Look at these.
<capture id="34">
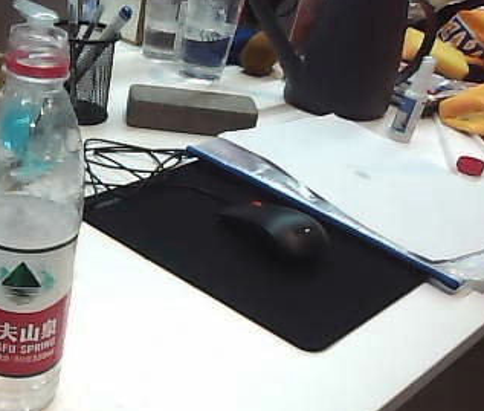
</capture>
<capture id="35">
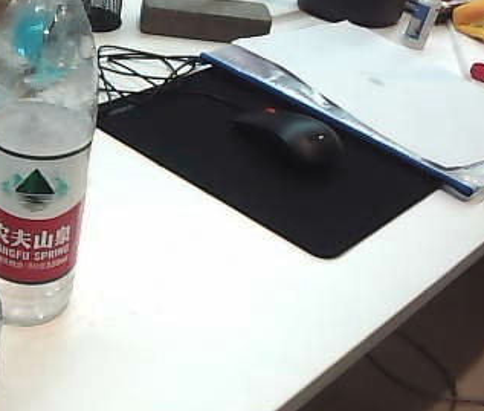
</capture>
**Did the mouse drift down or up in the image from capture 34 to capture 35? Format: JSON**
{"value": "up"}

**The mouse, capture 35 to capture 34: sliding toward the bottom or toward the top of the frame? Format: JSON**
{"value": "toward the bottom"}

